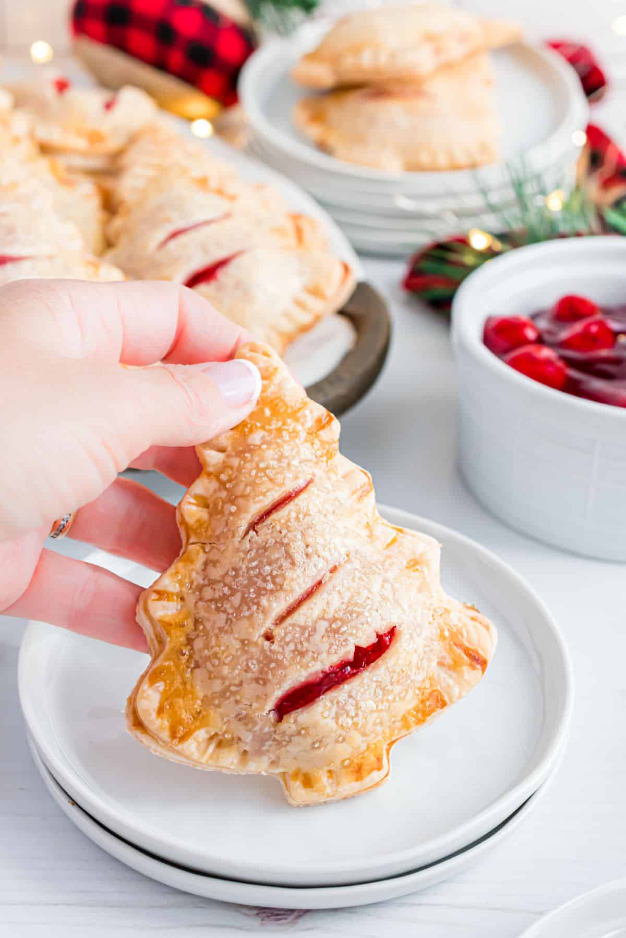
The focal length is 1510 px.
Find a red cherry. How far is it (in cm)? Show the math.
Pixel: (539, 365)
Edge pixels: (509, 352), (566, 377)
Size in the image = sqrt((566 - 509)**2 + (377 - 352)**2) = 62 px
Actual size ~ 2.1 cm
Distance = focal length * actual size / size in the image = 1510 * 2.1 / 62 = 51.1 cm
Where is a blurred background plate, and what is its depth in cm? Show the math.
Pixel: (518, 93)
Edge pixels: (245, 107), (586, 118)
Size in the image = sqrt((586 - 245)**2 + (118 - 107)**2) = 341 px
Actual size ~ 18.0 cm
Distance = focal length * actual size / size in the image = 1510 * 18.0 / 341 = 79.7 cm
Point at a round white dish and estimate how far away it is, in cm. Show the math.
Pixel: (255, 805)
Edge pixels: (52, 771), (567, 730)
Size in the image = sqrt((567 - 52)**2 + (771 - 730)**2) = 517 px
Actual size ~ 14.4 cm
Distance = focal length * actual size / size in the image = 1510 * 14.4 / 517 = 42.1 cm
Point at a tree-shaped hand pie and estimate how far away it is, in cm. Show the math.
Pixel: (296, 614)
Edge pixels: (266, 348), (318, 802)
Size in the image = sqrt((318 - 266)**2 + (802 - 348)**2) = 457 px
Actual size ~ 12.5 cm
Distance = focal length * actual size / size in the image = 1510 * 12.5 / 457 = 41.3 cm
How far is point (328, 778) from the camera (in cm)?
40.9
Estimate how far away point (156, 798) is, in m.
0.41
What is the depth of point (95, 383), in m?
0.39
